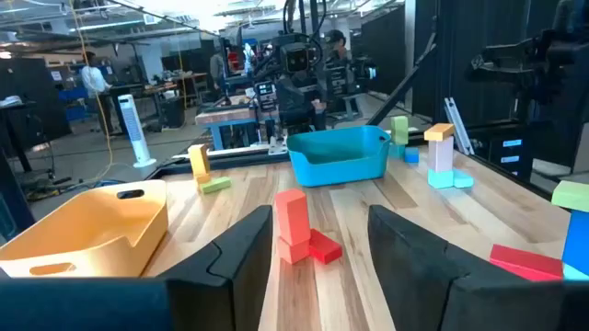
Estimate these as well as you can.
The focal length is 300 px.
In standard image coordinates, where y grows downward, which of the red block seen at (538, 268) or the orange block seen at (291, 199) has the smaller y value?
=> the orange block
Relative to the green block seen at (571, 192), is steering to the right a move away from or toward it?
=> toward
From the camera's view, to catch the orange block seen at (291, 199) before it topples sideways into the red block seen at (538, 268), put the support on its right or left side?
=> right
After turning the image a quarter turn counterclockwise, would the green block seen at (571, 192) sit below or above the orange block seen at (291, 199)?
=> above
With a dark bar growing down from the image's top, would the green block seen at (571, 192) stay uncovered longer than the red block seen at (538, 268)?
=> no
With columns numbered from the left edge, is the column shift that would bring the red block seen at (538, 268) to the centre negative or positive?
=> negative
